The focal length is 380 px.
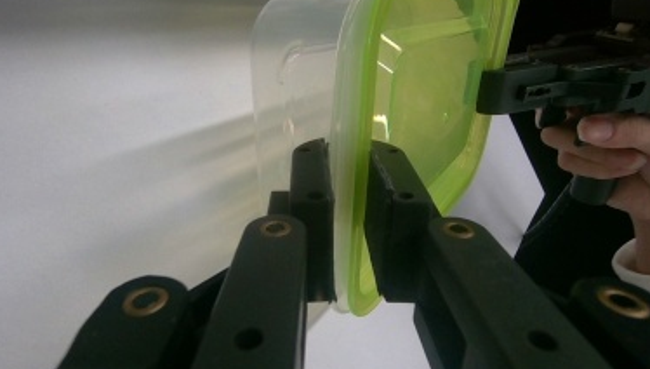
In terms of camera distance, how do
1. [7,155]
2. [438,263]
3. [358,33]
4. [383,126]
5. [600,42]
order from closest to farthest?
[438,263], [358,33], [7,155], [383,126], [600,42]

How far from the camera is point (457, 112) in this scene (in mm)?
211

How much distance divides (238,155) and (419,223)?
12.0 cm

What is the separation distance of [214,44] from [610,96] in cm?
19.6

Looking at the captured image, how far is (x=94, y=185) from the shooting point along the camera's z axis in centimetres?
13.4

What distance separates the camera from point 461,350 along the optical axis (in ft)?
0.22

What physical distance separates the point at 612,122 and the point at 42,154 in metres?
0.26

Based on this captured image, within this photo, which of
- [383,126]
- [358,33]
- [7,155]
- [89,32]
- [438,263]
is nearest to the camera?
[438,263]

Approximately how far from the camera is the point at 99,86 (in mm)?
145

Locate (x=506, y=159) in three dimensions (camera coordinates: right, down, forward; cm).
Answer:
(22.1, -3.1, 45.9)

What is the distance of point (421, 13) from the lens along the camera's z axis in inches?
6.66

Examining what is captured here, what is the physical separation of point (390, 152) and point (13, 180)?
0.387 ft

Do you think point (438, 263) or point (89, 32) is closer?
point (438, 263)

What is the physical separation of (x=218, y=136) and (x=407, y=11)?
10.3cm

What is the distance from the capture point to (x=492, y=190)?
40.0 cm

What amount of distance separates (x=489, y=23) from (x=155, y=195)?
180 millimetres

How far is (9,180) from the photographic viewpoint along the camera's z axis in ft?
0.38

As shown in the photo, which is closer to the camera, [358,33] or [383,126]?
[358,33]

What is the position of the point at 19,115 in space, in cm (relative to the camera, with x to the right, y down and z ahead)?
(-10.2, -2.3, 12.4)

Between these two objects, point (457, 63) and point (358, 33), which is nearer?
point (358, 33)

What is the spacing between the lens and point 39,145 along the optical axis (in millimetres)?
125

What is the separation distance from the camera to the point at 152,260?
140 millimetres

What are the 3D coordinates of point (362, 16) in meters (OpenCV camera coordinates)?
(0.009, -0.042, 0.095)
